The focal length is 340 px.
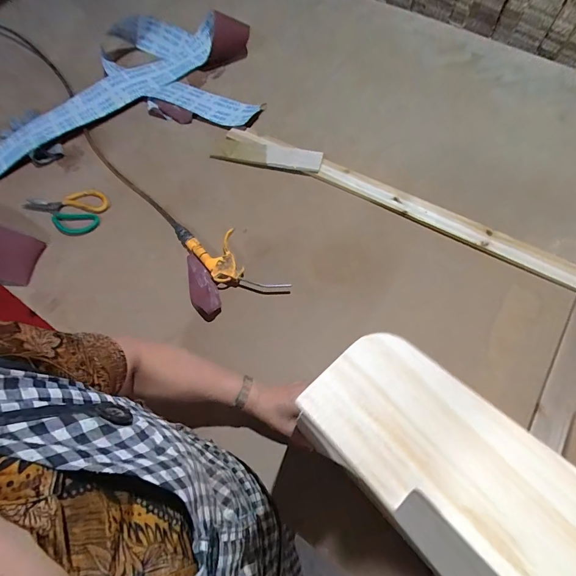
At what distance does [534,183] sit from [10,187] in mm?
1098

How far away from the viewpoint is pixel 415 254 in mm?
678

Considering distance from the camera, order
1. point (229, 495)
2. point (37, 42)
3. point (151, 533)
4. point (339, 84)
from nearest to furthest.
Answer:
point (151, 533) < point (229, 495) < point (37, 42) < point (339, 84)

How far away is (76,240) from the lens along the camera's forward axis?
2.255ft

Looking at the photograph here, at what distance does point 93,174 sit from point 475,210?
813mm

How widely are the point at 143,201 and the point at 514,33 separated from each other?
1144 mm

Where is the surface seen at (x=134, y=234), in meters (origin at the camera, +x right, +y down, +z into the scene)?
(-0.311, -0.108, 0.692)

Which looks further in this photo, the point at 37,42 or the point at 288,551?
the point at 37,42

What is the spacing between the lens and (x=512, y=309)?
0.62 meters

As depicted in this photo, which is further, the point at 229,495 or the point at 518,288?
the point at 518,288

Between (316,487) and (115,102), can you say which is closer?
(316,487)

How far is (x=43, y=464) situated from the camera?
17.2 cm

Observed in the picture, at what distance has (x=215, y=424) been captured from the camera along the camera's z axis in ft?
1.78

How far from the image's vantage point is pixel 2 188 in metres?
0.72

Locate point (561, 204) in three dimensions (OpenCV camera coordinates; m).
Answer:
(0.554, -0.169, 0.691)

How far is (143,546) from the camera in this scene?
0.20 m

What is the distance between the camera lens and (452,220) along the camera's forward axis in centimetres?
69.9

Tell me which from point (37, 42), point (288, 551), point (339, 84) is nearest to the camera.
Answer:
point (288, 551)

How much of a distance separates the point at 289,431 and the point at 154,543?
1.080 feet

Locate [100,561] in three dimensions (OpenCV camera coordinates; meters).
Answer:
(-0.098, 0.142, 0.177)

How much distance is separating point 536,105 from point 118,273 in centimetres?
106.2

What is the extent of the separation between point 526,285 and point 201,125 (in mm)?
776

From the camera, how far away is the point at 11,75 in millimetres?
847
